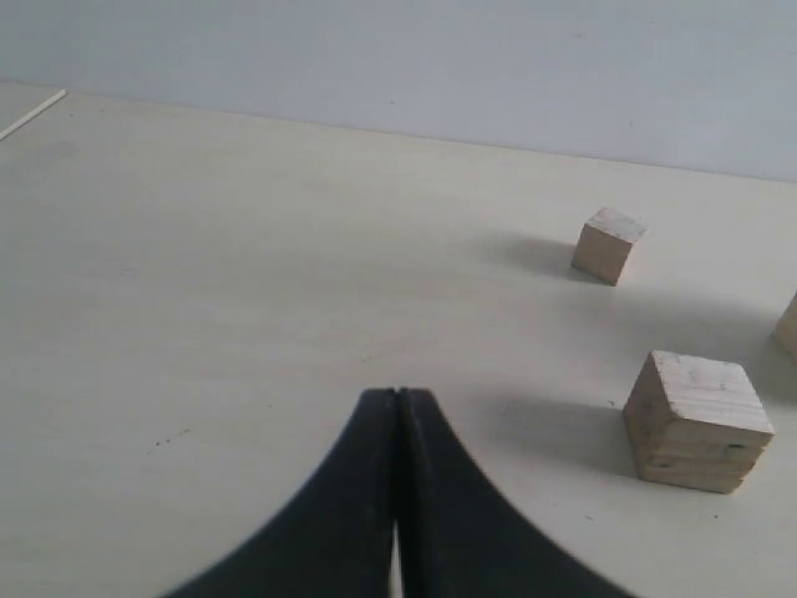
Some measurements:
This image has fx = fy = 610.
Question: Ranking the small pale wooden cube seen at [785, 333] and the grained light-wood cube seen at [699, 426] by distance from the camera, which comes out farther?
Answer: small pale wooden cube

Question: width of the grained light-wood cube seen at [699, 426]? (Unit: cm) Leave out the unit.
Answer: 7.6

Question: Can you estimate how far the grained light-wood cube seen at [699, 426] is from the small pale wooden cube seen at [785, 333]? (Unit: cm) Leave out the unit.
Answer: 18.6

